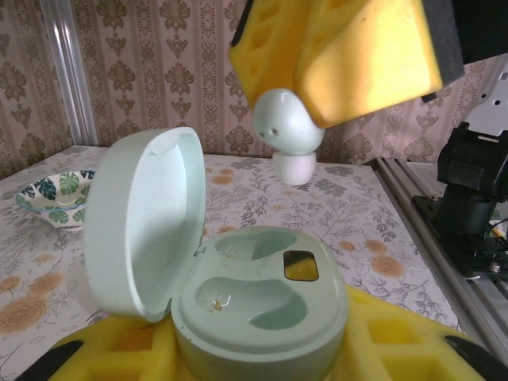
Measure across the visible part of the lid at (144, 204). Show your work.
True span: about 3.6 cm
Edges: (144, 131), (144, 317)
Span in the image = 317 - 131 = 186 px
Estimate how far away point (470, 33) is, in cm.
11.3
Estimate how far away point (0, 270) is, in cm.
35.2
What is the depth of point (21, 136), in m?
0.617
